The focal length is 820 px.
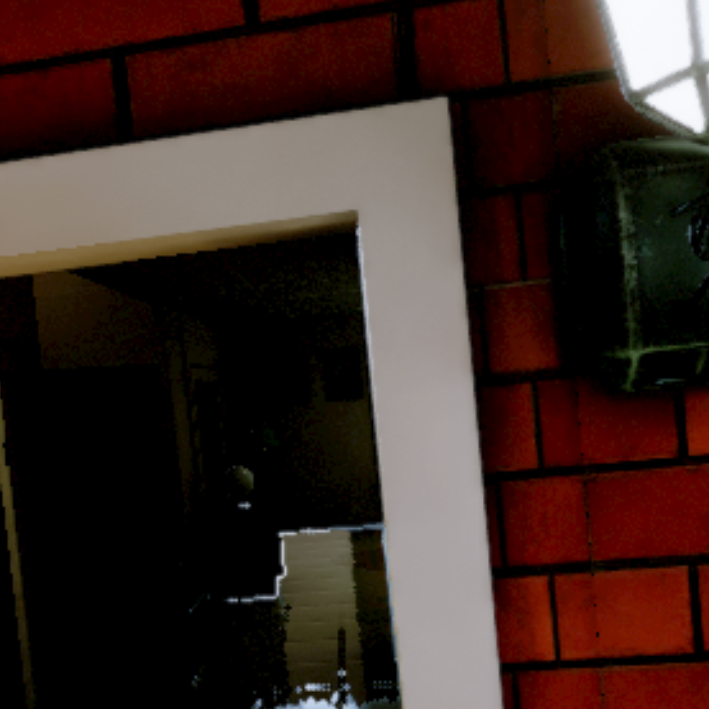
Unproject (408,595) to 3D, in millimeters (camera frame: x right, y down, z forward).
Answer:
(64, 314, 1055)

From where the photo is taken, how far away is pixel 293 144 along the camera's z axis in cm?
108

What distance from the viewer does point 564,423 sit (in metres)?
1.11

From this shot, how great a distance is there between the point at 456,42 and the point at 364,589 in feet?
22.5

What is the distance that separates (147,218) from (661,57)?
606 millimetres

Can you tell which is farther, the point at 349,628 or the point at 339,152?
the point at 349,628

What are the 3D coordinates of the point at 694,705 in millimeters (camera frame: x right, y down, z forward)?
(431, 458, 1093)

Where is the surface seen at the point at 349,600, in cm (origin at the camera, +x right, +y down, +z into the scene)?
(-8, 219, 714)

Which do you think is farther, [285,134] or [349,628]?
[349,628]

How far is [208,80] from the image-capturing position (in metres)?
1.12

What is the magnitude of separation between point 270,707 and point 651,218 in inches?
176

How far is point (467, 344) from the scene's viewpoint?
3.51 feet

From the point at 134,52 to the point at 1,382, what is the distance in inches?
122

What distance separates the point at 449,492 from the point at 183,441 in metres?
6.85

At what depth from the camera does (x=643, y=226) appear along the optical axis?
3.37 feet

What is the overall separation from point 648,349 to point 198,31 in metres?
0.70

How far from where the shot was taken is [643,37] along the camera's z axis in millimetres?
883

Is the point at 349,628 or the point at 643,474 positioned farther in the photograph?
the point at 349,628

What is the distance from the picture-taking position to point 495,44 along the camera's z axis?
3.69 feet

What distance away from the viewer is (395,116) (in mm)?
1079

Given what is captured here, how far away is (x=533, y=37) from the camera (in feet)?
3.69
